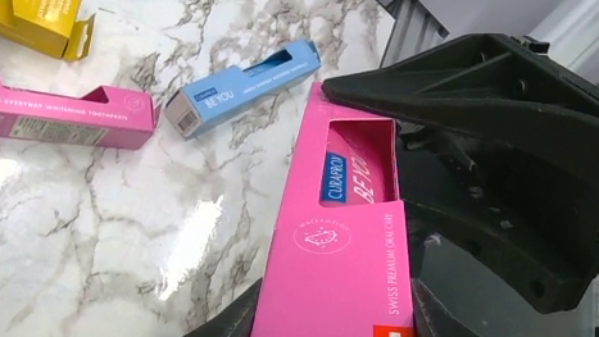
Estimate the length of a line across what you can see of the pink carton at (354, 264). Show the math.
Actual size ≈ 3.5 cm
Opposite edges: (268, 262), (408, 266)
Size in the image = √((408 − 268)² + (266 − 262)²) = 140 px
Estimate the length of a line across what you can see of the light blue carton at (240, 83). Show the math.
Actual size ≈ 3.5 cm
Opposite edges: (232, 67), (251, 104)
Size in the image = √((251 − 232)² + (104 − 67)²) = 42 px
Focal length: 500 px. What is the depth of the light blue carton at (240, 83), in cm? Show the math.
Depth = focal length × actual size / size in the image = 500 × 3.5 / 42 = 41.7 cm
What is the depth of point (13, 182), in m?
0.329
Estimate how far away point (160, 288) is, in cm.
37.3
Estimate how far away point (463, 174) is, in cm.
24.1
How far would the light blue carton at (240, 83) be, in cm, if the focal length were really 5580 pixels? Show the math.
Depth = focal length × actual size / size in the image = 5580 × 3.5 / 42 = 465.0 cm
